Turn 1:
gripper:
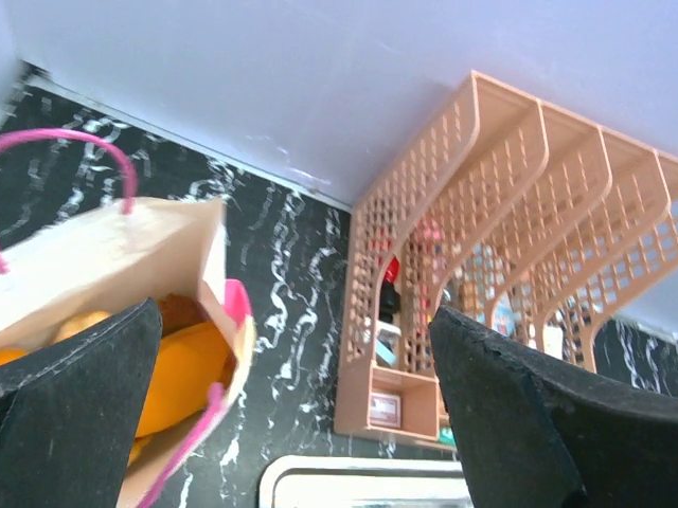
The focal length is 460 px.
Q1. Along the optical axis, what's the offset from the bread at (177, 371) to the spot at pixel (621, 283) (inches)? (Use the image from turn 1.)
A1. 9.8

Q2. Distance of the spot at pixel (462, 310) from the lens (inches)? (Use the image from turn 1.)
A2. 25.5

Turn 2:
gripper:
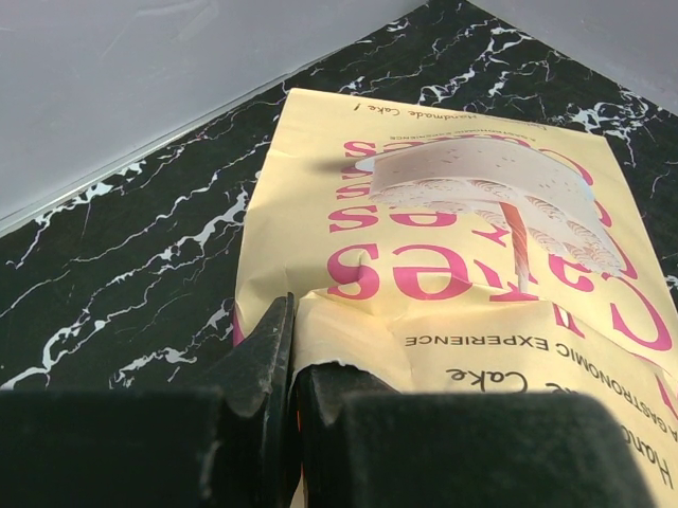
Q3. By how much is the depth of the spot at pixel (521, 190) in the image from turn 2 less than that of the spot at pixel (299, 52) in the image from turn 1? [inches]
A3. 12.1

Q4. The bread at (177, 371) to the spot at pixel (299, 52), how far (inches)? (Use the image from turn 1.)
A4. 14.1

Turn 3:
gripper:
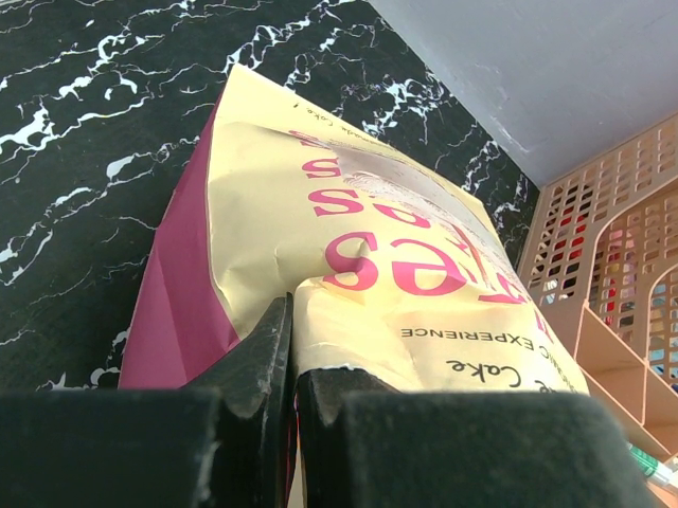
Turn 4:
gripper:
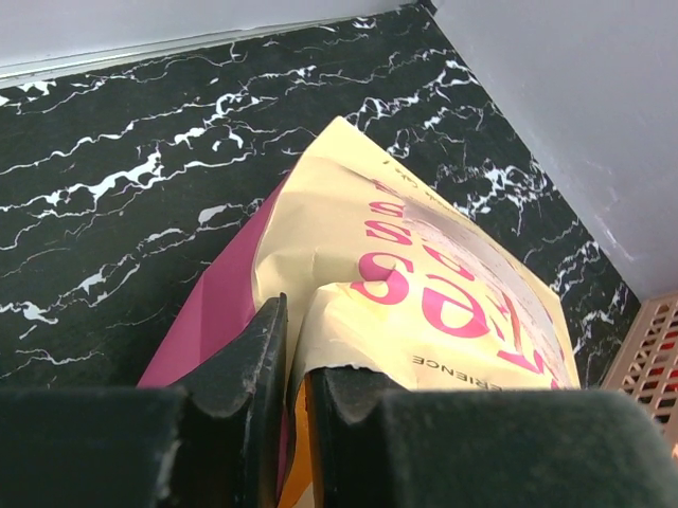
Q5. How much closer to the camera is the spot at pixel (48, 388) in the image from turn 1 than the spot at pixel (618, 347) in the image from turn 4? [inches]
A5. 17.4

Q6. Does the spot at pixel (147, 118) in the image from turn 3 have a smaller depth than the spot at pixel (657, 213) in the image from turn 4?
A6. yep

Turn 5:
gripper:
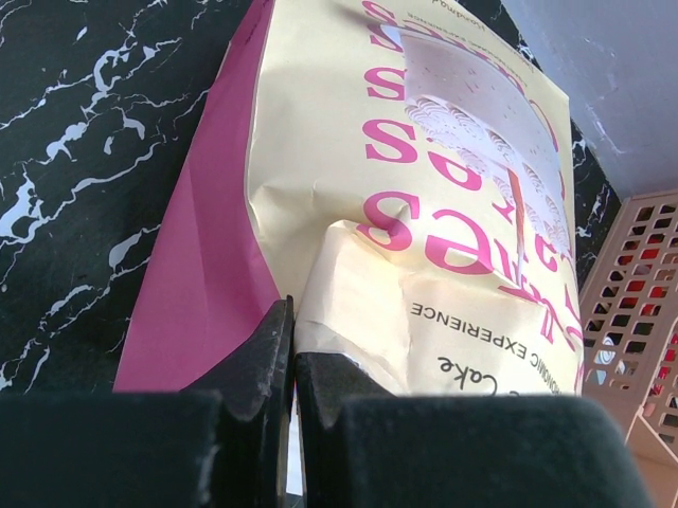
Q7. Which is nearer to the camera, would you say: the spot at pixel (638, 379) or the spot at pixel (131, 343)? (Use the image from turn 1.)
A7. spot at pixel (131, 343)

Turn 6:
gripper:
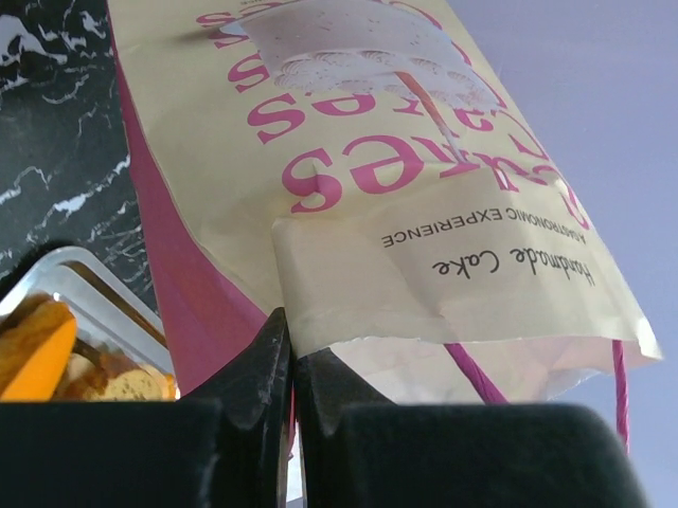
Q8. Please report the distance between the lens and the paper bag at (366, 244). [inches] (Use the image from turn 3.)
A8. 6.1

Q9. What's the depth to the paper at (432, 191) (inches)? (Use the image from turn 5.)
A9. 5.7

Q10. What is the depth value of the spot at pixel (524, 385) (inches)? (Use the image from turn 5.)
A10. 5.3

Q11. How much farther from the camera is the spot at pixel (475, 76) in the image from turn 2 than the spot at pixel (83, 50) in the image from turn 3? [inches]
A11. 7.0

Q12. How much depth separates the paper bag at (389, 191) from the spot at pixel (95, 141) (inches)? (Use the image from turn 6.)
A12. 7.8

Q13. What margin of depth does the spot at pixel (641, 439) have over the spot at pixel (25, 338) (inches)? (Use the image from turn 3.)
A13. 7.1

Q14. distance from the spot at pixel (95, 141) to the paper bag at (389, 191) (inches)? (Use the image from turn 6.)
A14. 11.8

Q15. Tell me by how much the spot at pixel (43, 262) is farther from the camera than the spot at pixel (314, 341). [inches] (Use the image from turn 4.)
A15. 6.6

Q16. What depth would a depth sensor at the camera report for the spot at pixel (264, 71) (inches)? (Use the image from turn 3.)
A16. 17.2

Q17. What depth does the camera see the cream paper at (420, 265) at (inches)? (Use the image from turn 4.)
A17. 5.8

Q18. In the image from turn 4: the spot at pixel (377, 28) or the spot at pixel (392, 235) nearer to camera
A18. spot at pixel (392, 235)

